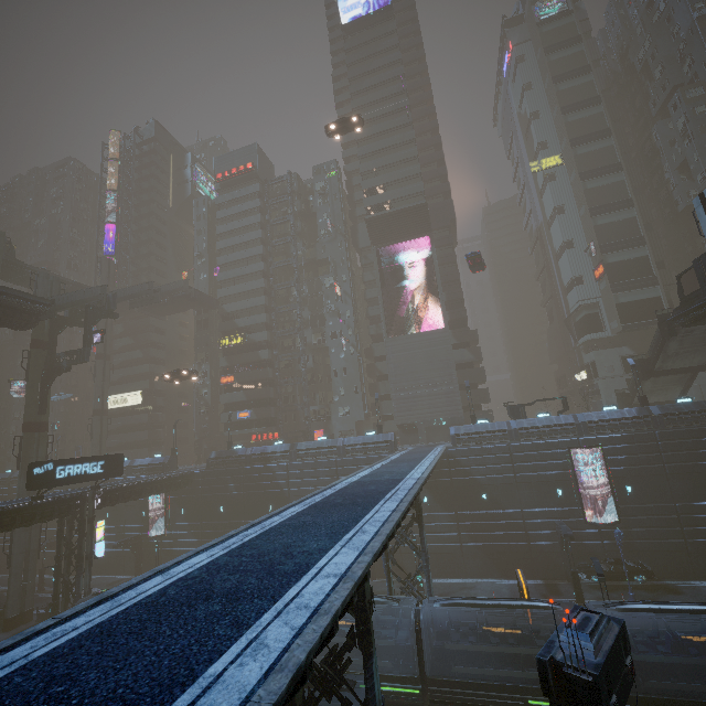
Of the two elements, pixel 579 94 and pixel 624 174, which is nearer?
pixel 624 174

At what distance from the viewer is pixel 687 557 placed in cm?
2911

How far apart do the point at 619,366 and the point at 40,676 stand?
200 feet

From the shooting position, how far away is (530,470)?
33.4 meters

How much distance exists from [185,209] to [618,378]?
8559 centimetres

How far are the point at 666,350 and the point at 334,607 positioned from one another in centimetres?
4027

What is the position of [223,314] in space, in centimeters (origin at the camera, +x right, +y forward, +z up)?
(-2184, 5947, 641)

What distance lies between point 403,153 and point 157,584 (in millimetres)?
58182

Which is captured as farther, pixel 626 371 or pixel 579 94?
pixel 579 94

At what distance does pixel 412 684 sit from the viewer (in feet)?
59.2

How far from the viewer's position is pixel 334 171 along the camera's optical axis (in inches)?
2398

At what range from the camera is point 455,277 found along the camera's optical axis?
174ft

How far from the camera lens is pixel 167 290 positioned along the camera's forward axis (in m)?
51.2

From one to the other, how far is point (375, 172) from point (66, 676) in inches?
2320

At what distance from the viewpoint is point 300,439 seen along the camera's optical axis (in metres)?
54.2

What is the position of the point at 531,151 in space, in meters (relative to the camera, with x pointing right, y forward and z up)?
(31.68, 62.78, 35.80)

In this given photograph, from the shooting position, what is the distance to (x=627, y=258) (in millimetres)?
49312

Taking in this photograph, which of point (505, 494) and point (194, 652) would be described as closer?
point (194, 652)

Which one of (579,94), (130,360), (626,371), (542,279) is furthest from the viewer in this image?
(542,279)

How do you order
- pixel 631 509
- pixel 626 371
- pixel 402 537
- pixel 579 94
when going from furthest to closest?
pixel 579 94 > pixel 626 371 > pixel 631 509 > pixel 402 537

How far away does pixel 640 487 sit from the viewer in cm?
3086

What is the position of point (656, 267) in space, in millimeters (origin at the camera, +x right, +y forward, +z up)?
(43531, 50562, 12246)

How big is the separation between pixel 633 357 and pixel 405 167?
38.6 m
